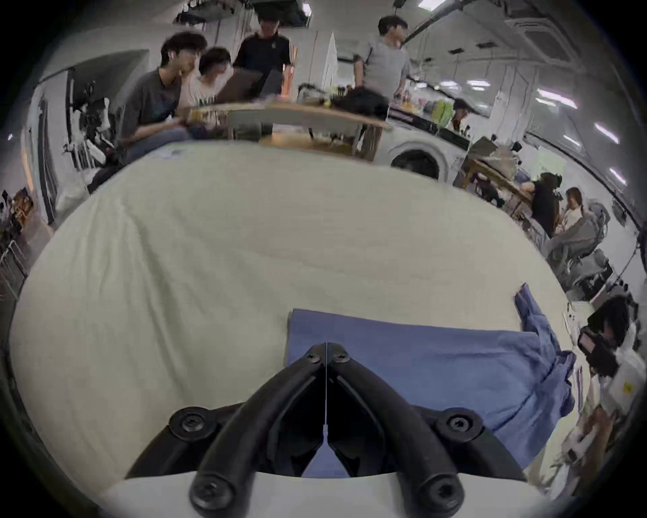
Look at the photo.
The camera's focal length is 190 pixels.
[request] Pixel (359, 119) is how far from the camera, in centimetres?
[reply] 68.4 centimetres
[request] How far does the camera sit from pixel (356, 183), in centimetres?
[reply] 49.2 centimetres
[request] Please tell me whether pixel (349, 283) or pixel (271, 297) is farther from the camera.
[reply] Pixel (349, 283)
